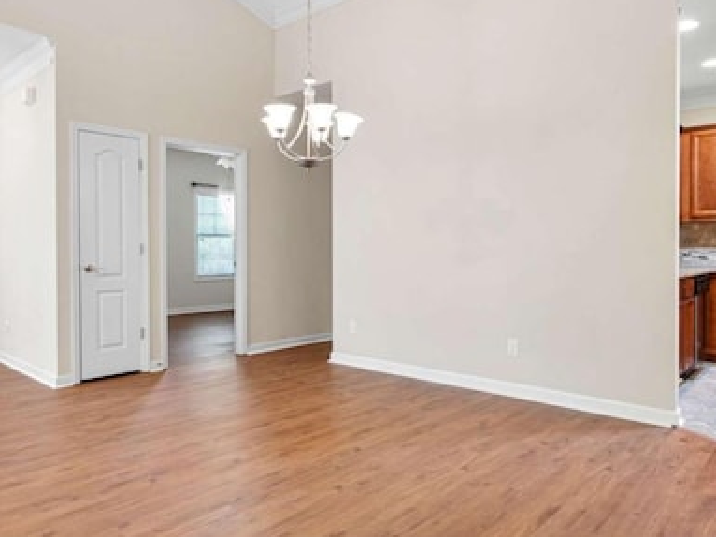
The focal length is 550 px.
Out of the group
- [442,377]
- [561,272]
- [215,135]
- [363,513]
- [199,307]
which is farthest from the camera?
[199,307]

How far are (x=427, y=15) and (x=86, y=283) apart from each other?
3.85 metres

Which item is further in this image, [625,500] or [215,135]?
[215,135]

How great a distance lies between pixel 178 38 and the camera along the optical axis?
212 inches

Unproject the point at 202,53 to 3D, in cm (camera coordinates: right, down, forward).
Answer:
(-161, -223, 559)

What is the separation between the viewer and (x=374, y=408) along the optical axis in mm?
4104

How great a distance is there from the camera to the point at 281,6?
19.4 feet

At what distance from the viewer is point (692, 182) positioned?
590 cm

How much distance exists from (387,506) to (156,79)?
4475mm

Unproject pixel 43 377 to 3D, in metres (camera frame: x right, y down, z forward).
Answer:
(-2.80, 0.96, 4.89)

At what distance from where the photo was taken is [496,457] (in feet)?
10.4

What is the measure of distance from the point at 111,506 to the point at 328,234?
4.84m

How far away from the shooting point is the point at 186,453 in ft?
10.6

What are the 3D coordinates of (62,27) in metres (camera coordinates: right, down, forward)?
(-2.50, -2.05, 4.57)

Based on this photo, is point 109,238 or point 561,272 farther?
point 109,238

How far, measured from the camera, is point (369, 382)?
16.0 feet

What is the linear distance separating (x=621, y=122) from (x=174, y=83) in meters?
4.08

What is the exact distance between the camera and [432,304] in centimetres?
486

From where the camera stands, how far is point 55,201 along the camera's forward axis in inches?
183

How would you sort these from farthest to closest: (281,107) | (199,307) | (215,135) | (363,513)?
(199,307) > (215,135) > (281,107) > (363,513)

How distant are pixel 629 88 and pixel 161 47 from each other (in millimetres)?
4173

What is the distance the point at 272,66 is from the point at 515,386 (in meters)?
4.38

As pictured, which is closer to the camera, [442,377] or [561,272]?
[561,272]
